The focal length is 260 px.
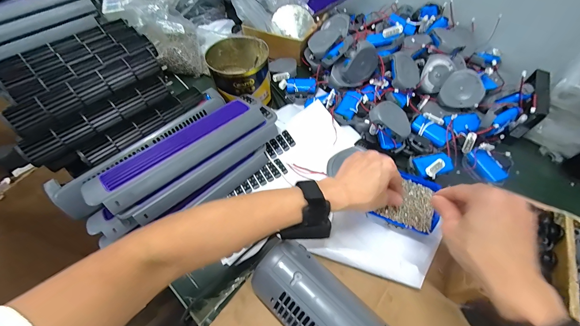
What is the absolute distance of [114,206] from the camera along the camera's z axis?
0.34 meters

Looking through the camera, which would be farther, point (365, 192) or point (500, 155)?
point (500, 155)

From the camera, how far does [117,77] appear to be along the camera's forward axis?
1.321 feet

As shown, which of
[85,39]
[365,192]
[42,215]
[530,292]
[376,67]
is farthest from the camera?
[42,215]

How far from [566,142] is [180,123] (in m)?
0.70

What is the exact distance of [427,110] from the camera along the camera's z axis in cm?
53.6

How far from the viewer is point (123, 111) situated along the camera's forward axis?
0.42m

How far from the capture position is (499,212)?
0.753ft

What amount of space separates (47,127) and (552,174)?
844mm

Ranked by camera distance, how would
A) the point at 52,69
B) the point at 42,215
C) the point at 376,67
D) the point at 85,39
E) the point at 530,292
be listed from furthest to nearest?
the point at 42,215 > the point at 376,67 > the point at 85,39 > the point at 52,69 > the point at 530,292

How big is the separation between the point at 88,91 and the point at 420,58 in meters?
0.62

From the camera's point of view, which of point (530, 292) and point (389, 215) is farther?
point (389, 215)

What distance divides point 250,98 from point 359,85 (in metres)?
0.24

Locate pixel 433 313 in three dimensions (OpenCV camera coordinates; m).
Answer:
(0.191, 0.201, 0.341)

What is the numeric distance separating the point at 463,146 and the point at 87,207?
638mm

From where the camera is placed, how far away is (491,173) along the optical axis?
44.2 centimetres

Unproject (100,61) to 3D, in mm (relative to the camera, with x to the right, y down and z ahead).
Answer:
(-300, -161, 406)

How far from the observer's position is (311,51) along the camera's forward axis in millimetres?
591

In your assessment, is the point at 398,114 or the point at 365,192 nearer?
the point at 365,192

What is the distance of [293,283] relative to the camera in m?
0.30

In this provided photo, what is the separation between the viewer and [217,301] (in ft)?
1.16

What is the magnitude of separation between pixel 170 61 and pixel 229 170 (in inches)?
12.98

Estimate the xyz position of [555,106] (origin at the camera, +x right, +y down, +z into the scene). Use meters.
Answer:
(0.469, -0.100, 0.452)
